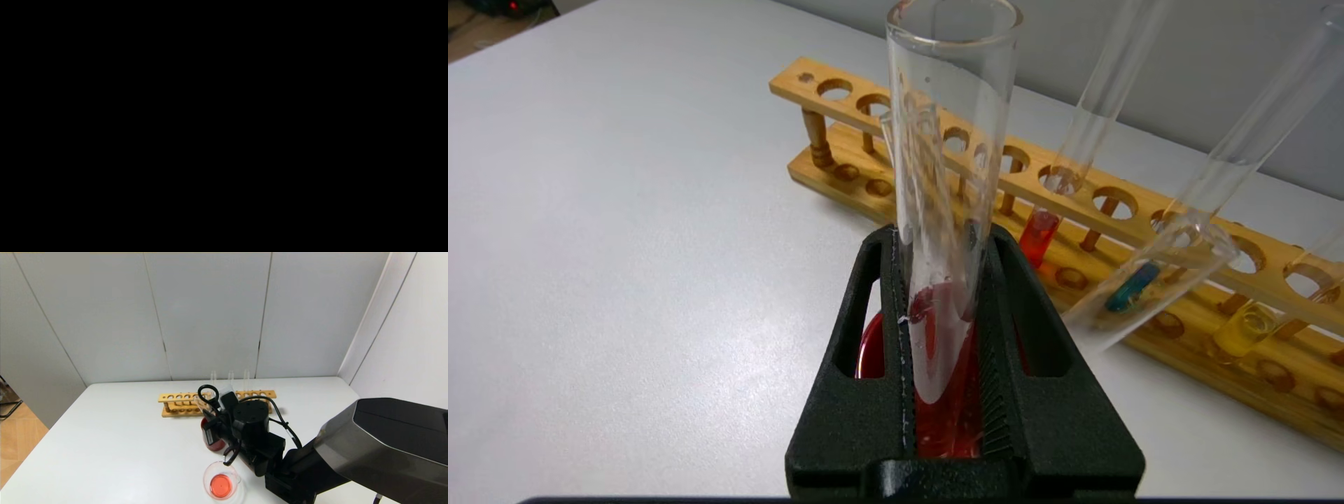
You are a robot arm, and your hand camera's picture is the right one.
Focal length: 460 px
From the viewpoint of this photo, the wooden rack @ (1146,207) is 0.23 m away.
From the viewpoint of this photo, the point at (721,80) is 0.44 m away.
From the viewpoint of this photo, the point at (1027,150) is 0.25 m away.
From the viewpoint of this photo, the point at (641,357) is 0.26 m away.
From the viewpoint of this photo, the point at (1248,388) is 0.25 m away.
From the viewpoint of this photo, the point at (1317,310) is 0.19 m away.
